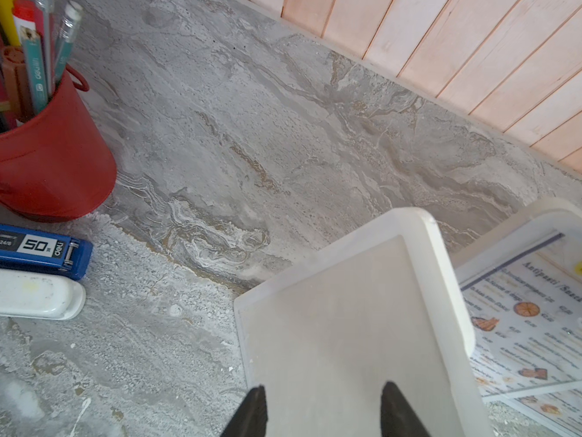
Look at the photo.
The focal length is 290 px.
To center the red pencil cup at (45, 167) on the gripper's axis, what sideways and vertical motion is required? 187 mm to the left, 35 mm up
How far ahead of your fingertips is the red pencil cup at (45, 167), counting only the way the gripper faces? Around 132 mm
